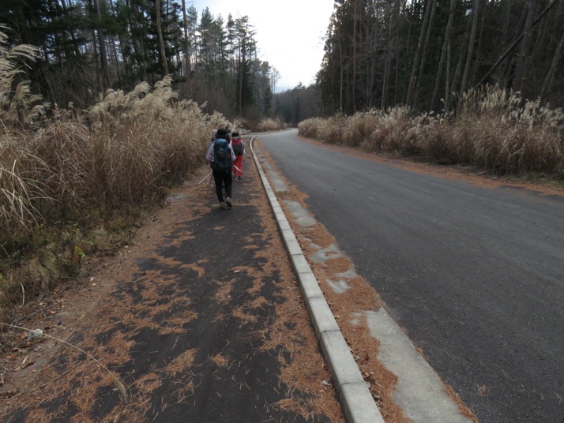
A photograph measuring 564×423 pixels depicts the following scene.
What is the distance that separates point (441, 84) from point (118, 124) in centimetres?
2589

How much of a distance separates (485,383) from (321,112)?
47.8 metres

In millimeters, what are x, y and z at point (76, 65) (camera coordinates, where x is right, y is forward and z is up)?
(-8046, 12094, 5693)

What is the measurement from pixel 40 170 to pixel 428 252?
19.3 feet

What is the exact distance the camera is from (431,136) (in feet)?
37.8

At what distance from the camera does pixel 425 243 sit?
14.3ft

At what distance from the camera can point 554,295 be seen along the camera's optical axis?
290cm

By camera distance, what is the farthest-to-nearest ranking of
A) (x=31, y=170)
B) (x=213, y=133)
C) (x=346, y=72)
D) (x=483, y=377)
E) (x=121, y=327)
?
(x=346, y=72) → (x=213, y=133) → (x=31, y=170) → (x=121, y=327) → (x=483, y=377)

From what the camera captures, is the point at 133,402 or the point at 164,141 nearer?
the point at 133,402

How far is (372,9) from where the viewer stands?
81.5 ft

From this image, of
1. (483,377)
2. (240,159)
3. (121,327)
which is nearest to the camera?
(483,377)

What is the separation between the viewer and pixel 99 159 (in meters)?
5.73

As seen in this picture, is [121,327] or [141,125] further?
[141,125]

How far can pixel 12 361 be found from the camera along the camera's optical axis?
98.1 inches

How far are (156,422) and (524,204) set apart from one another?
23.4ft

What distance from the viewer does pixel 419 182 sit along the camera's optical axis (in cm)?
840

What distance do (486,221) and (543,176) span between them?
4674 mm

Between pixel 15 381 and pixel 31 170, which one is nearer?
pixel 15 381

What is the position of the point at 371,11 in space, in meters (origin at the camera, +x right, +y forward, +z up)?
(7.40, 24.89, 16.46)

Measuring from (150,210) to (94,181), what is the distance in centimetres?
118

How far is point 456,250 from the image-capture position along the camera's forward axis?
13.3ft

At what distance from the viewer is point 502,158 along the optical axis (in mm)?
8535

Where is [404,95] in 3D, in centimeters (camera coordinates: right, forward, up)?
(1117, 2732, 1062)
